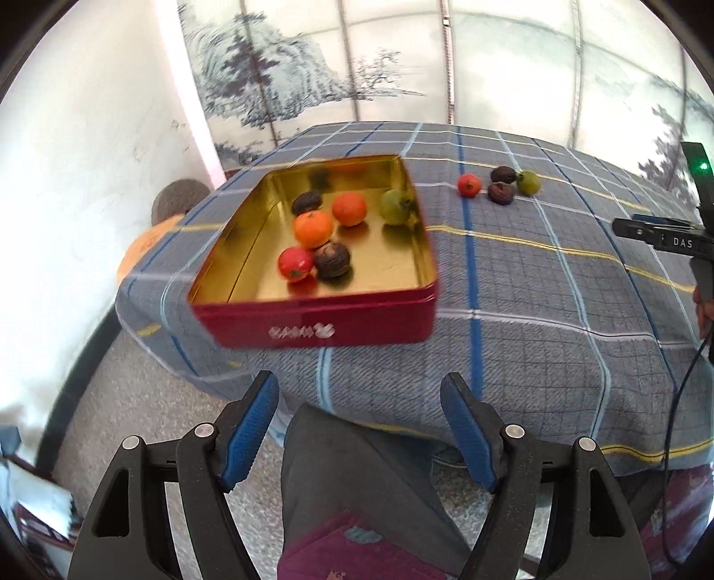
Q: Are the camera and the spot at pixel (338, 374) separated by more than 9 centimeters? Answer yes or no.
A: Yes
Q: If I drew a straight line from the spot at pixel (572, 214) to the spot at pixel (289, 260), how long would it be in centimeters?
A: Approx. 36.2 centimeters
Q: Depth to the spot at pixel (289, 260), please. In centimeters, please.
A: Approx. 22.2 centimeters
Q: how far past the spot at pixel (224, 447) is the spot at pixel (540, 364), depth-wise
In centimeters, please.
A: Approx. 9.2 centimeters
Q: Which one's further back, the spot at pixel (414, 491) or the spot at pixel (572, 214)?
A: The spot at pixel (572, 214)
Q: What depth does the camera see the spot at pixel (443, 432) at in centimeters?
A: Approx. 16.0 centimeters
